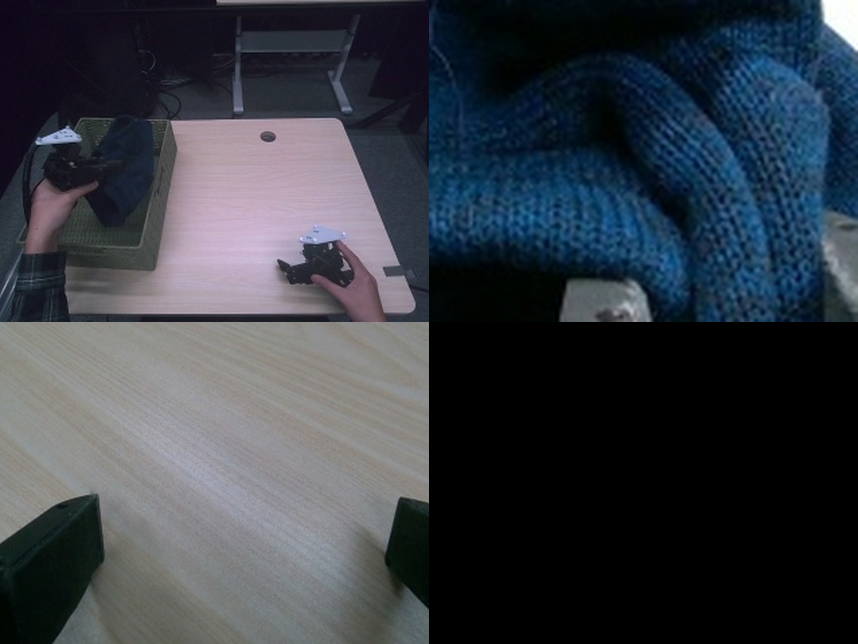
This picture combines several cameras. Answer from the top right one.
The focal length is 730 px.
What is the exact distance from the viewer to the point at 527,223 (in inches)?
3.37

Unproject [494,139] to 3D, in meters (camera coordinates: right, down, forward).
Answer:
(-0.020, -0.003, 0.097)

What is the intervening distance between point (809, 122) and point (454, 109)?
0.047m

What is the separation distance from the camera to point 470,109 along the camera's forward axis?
99 mm

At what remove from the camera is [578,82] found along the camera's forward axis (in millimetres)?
95

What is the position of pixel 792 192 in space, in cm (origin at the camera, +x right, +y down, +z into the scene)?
(1.9, 0.4, 9.0)

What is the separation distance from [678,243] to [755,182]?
1.2cm

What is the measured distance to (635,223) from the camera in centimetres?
8.7

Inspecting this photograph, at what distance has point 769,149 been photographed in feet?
0.298

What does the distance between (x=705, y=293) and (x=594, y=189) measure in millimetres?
19

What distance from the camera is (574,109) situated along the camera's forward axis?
0.315 ft

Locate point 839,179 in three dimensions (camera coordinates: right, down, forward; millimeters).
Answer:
(32, 3, 120)

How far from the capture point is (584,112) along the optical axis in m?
0.096

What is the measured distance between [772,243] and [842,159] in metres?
0.039

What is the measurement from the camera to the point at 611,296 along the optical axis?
0.267ft

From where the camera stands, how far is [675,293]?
0.086 m

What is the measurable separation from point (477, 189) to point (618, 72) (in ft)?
0.076

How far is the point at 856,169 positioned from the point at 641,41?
45mm
